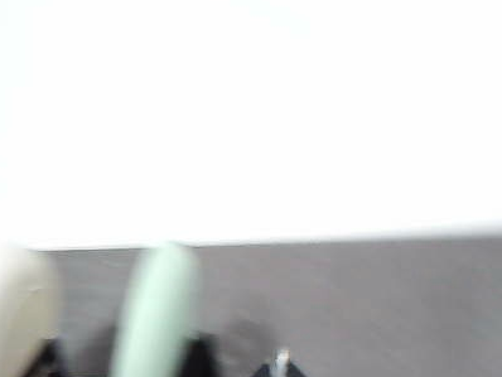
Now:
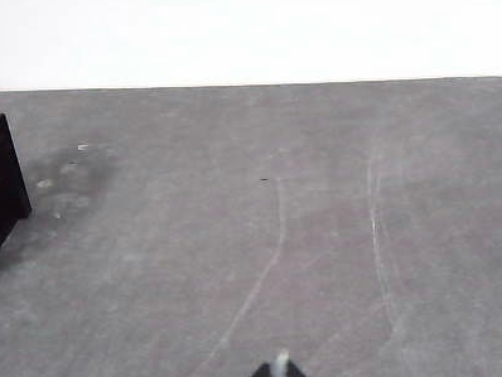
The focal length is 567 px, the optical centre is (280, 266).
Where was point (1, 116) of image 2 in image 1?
[205, 331]
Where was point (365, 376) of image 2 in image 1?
out of view
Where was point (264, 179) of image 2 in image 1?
[393, 360]
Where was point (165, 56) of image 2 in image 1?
[308, 214]
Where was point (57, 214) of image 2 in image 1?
out of view
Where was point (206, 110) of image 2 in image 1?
[341, 267]
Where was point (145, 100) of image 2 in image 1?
[291, 252]
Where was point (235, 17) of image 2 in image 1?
[368, 186]
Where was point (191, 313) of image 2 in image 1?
out of view
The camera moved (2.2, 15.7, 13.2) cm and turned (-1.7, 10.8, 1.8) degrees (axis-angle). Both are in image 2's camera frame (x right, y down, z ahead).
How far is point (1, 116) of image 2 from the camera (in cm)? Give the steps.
Same point in image 1: (205, 331)
Lens distortion: small
With the camera's turn undone = (205, 331) rotated by (1.7, -10.8, -1.8) degrees = (94, 321)
Disparity in y = 321 - 116 = 205 px
Pixels from centre = 321 - 266 = 55 px
Depth = (focal length * move down - pixels from centre * move ahead) / disparity = (567 * 15.7 - 55 * 13.2) / 205 = (8901.9 - 726) / 205 = 8175.9 / 205 = 39.9 cm
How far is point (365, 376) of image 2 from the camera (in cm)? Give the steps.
Same point in image 1: out of view, so can't triangulate
Depth by eye: about 29.6 cm
